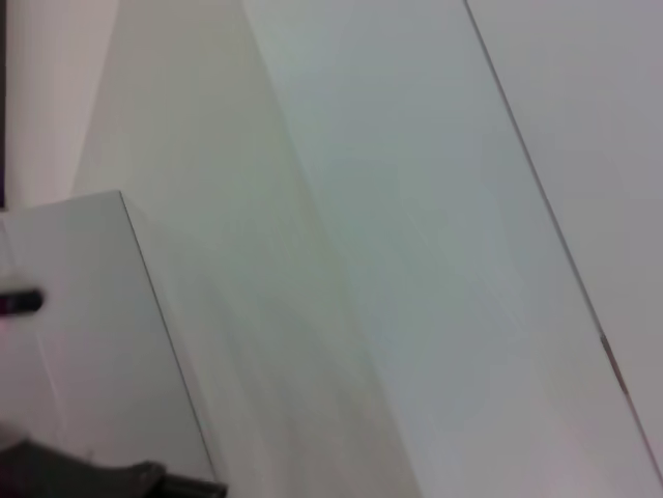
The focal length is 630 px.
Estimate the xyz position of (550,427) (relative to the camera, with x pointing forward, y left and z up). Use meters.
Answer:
(0.602, -0.202, -0.169)

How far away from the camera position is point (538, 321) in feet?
1.88

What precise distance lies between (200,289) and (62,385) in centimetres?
53.8

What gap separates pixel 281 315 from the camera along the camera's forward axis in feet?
3.50

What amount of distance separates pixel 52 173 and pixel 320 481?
1.66 meters

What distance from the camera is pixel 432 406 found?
0.76 meters

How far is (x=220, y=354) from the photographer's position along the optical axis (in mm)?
1343

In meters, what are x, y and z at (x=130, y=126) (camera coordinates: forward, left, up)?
(1.439, 0.475, 0.284)

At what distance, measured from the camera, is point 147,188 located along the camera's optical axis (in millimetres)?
1450

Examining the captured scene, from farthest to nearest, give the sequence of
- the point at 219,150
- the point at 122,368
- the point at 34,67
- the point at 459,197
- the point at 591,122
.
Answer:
the point at 34,67
the point at 122,368
the point at 219,150
the point at 459,197
the point at 591,122

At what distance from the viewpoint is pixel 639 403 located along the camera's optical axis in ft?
1.67

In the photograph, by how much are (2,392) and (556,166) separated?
4.852 feet

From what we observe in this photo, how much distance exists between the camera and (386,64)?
25.28 inches

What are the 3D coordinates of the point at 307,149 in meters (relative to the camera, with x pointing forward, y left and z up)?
(0.817, 0.041, 0.131)

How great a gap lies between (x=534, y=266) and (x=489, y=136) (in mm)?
122

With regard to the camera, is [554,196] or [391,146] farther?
[391,146]

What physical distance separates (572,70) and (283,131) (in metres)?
0.48

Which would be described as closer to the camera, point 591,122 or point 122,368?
point 591,122

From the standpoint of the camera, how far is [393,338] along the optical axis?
2.570 feet

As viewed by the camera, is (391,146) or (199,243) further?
(199,243)

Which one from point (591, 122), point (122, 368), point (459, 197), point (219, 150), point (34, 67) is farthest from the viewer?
point (34, 67)

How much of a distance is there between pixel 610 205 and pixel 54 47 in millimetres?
1736

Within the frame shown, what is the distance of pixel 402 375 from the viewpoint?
31.08 inches
